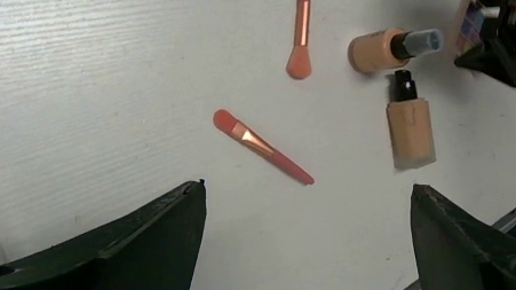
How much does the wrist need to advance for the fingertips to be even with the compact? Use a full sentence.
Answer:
The gripper's remaining advance to be level with the compact is 35.1 cm.
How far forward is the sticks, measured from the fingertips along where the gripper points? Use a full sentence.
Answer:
Along the tool axis, the sticks sit beyond the tool tip by 15.7 cm.
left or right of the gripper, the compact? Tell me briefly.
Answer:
Measured against the claw, the compact lies right.
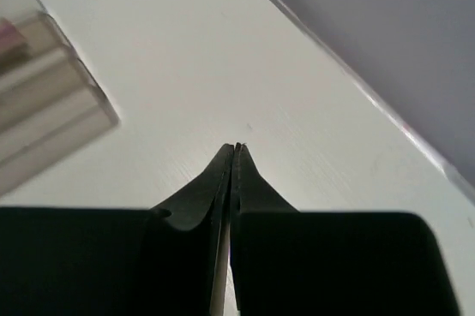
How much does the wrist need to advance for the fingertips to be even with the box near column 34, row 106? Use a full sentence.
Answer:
The gripper's remaining advance to be level with the box near column 34, row 106 is 20.0 cm.
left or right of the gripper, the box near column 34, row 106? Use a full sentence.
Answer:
Measured against the claw, the box near column 34, row 106 lies left.
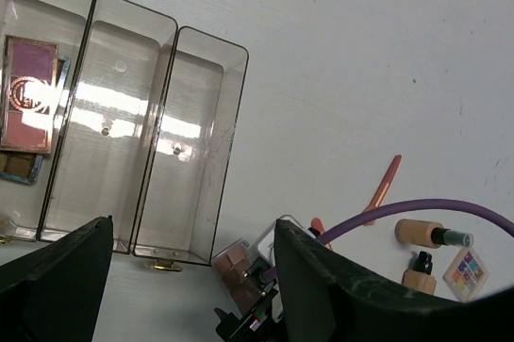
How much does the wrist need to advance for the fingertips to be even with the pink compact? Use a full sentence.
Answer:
The gripper's remaining advance to be level with the pink compact is 19.4 cm.
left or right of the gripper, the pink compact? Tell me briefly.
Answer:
Measured against the claw, the pink compact lies left.
